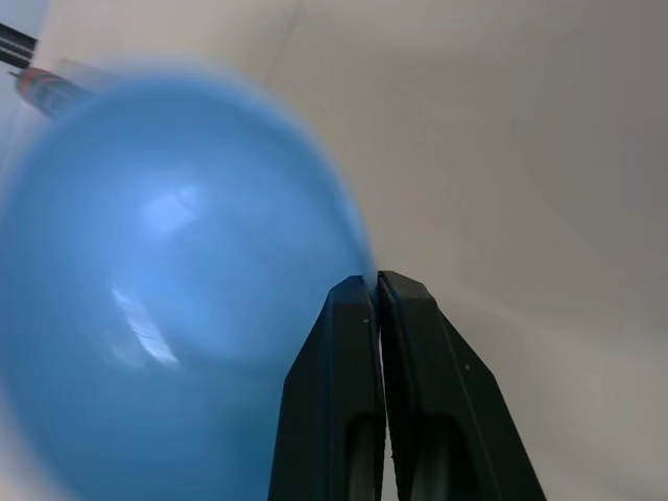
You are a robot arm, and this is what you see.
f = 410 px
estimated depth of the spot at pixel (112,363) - 0.144 m
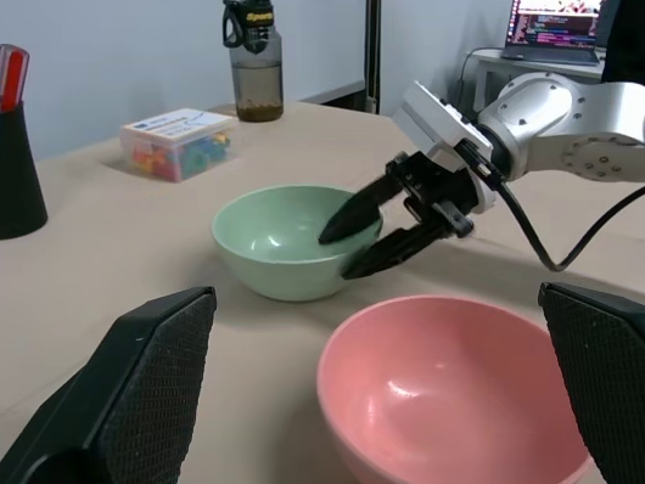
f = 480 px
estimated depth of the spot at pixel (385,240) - 0.349 m
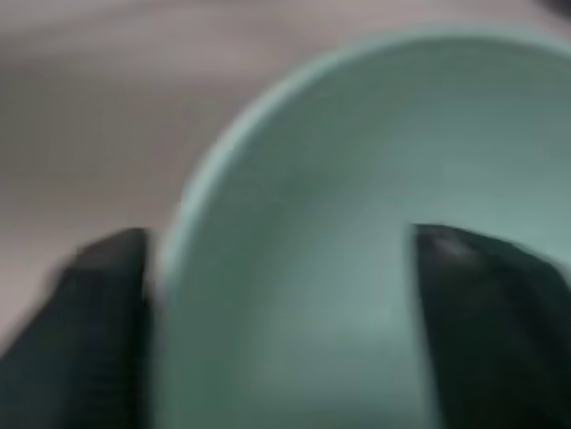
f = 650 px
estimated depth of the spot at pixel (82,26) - 0.250 m
